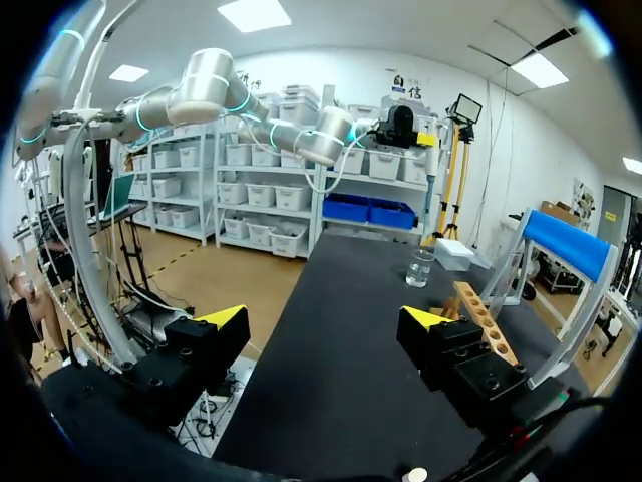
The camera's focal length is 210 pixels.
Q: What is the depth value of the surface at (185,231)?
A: 93.3 in
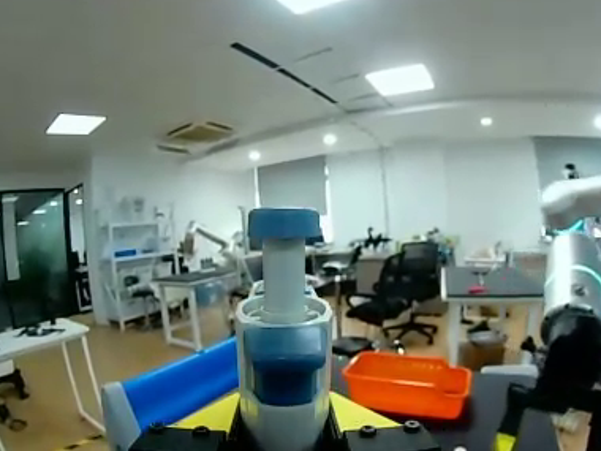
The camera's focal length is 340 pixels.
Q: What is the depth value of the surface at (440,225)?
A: 199.1 in
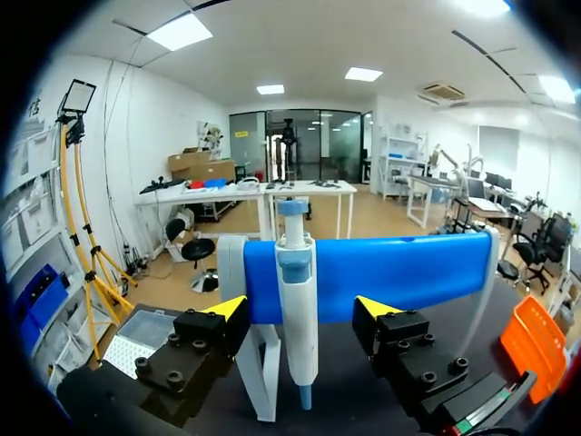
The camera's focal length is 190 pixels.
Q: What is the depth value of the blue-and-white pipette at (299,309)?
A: 4.3 in
